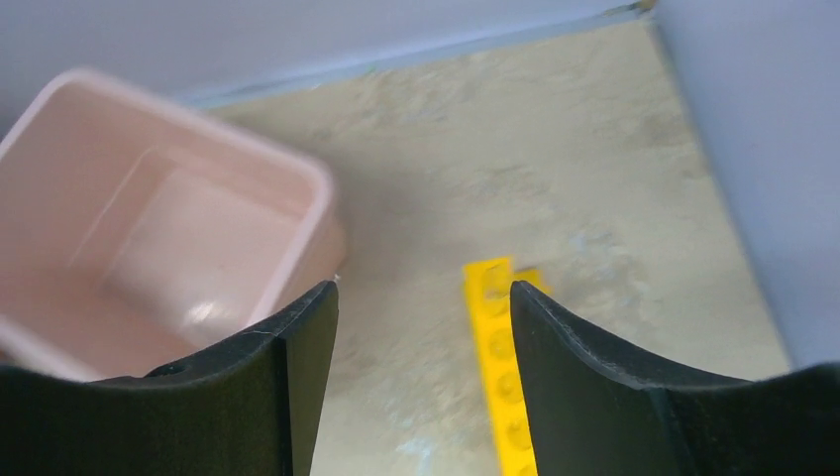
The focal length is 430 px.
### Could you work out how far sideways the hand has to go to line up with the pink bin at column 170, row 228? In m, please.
Left: 0.285 m.

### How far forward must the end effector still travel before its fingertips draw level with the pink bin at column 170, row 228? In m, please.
0.230 m.

